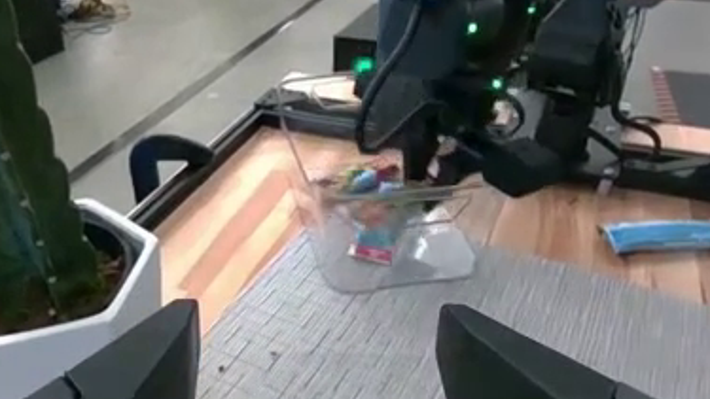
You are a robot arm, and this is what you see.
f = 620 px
<question>What's the distance to point <667, 48> from the camera position?</question>
<answer>370 cm.</answer>
<question>Tell me how far it is between point <250, 278> and point <139, 120>.</question>
<answer>244 cm.</answer>
<question>What's the camera depth reading for point <139, 120>?</question>
<answer>279 cm.</answer>
<question>How far from the camera would you say point <190, 72> is?</question>
<answer>330 cm.</answer>
